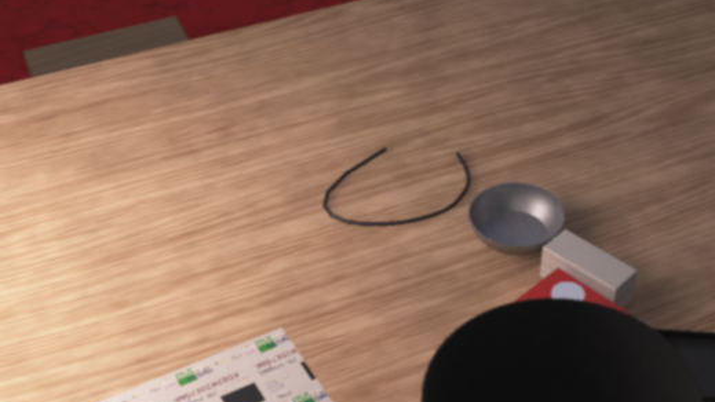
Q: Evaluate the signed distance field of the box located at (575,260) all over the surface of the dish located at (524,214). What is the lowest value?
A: About 0.9 cm
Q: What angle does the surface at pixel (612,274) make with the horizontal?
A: About 0°
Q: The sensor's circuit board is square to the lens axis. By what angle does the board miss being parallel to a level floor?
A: About 49°
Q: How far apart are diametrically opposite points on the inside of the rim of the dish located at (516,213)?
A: About 9.7 cm
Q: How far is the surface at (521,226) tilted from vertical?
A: About 90°
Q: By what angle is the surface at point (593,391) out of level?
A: About 77°
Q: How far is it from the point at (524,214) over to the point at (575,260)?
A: About 12.6 cm
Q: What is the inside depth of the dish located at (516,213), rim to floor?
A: About 2.6 cm
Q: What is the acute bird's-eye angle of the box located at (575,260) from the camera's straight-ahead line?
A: About 43°
